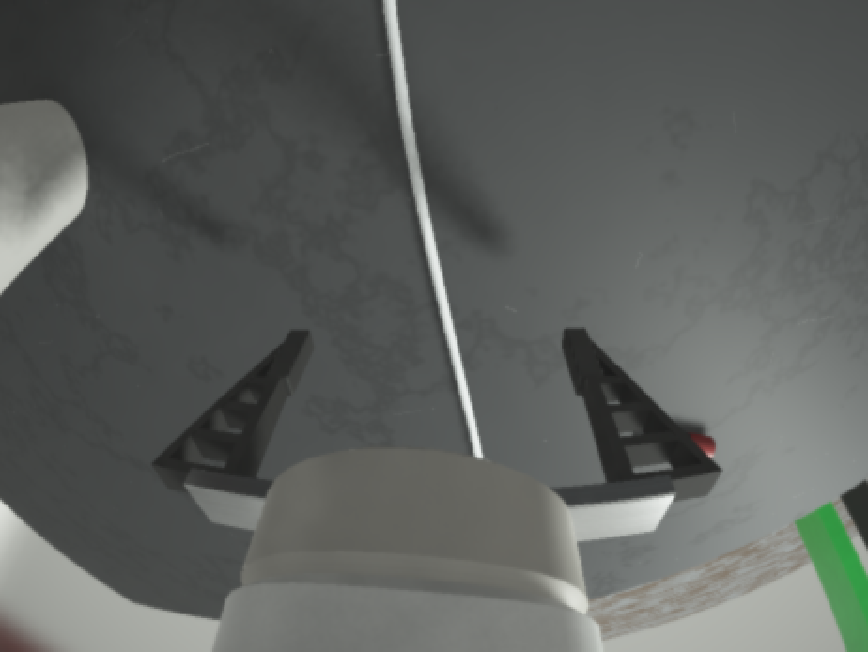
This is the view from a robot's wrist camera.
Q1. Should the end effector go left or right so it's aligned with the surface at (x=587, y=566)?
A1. right

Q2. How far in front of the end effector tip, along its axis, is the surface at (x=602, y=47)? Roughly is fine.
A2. 2 cm

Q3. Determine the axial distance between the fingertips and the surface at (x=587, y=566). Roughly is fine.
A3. 3 cm

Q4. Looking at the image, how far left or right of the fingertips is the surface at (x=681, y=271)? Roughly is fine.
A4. right 10 cm

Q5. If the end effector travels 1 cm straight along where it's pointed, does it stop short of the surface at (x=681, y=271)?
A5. yep

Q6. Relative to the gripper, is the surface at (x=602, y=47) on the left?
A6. nope

